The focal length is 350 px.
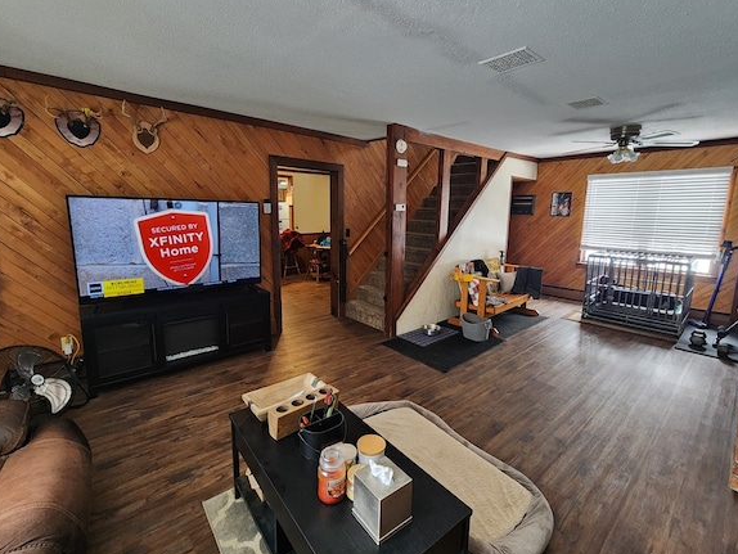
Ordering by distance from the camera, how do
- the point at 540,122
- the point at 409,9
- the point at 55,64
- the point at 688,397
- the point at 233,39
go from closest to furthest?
1. the point at 409,9
2. the point at 233,39
3. the point at 55,64
4. the point at 688,397
5. the point at 540,122

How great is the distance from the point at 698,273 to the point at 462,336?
3743 millimetres

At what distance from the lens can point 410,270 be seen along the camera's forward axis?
5211 millimetres

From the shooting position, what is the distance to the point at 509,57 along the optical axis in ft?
7.02

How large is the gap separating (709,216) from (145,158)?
702cm

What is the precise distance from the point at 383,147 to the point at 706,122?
3753 mm

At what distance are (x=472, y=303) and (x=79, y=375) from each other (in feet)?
14.0

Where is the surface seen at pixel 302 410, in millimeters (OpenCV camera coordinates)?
(-300, 607, 1600)

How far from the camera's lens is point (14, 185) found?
8.94 ft

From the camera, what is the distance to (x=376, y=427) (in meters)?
2.38

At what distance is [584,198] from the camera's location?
5.97m

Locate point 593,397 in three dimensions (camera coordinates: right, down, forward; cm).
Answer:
(191, 103, 297)

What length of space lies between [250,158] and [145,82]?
3.89 ft

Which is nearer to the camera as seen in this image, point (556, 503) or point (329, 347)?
point (556, 503)

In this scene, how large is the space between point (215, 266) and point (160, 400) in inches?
49.2

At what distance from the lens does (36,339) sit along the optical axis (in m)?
2.96

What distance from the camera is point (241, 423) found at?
66.2 inches

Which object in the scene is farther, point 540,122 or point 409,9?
point 540,122

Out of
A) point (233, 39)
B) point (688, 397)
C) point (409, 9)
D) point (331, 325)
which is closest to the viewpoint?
point (409, 9)

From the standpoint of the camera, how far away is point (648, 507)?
1863 millimetres

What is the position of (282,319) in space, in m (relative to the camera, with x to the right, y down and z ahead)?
(-1.16, 0.57, 4.71)

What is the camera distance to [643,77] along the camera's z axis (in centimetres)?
244

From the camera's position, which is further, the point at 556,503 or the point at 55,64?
the point at 55,64
